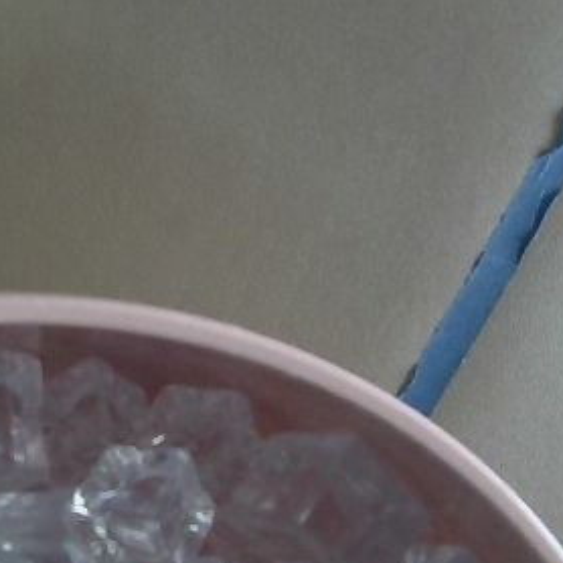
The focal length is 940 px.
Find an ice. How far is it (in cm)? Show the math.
Position in the image: (140, 515)
Edge pixels: (68, 522), (211, 505)
Span in pixels = sqrt((211 - 68)^2 + (522 - 505)^2) = 144 px
Real span: about 2.5 cm
Distance = focal length * real span / span in pixels = 940 * 2.5 / 144 = 16.3 cm
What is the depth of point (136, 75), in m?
0.21
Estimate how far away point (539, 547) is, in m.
0.13
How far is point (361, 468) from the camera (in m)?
0.15
